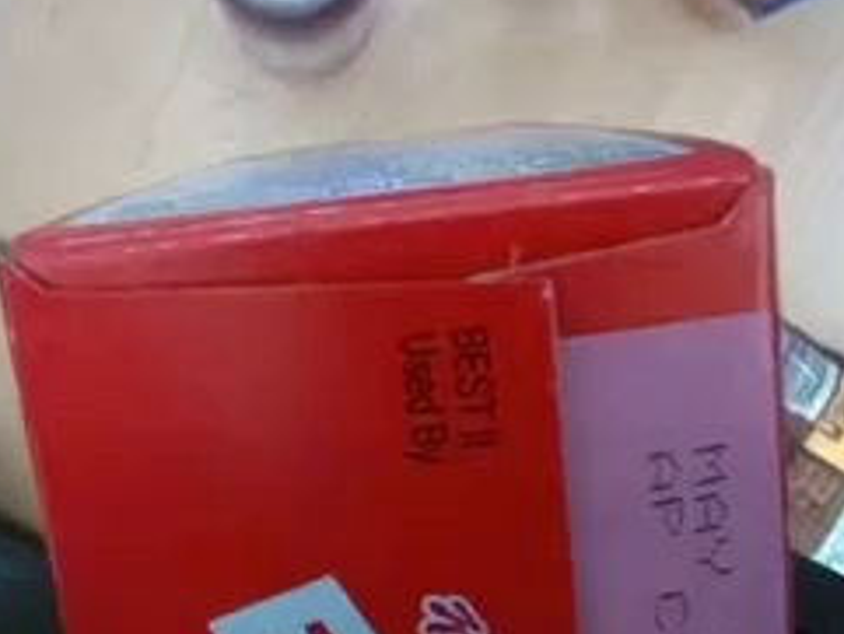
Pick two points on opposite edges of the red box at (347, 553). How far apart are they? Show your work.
Actual size ≈ 4.2 cm
Edge pixels: (53, 567), (778, 533)
Size in pixels = √((778 − 53)² + (567 − 533)²) = 726 px
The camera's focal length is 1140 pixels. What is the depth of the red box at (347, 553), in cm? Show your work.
Distance = focal length × actual size / size in pixels = 1140 × 4.2 / 726 = 6.6 cm
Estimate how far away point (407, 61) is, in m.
0.293
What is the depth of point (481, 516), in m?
0.065
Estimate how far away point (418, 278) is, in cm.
6.3
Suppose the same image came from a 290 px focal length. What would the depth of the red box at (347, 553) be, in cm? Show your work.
Distance = focal length × actual size / size in pixels = 290 × 4.2 / 726 = 1.7 cm
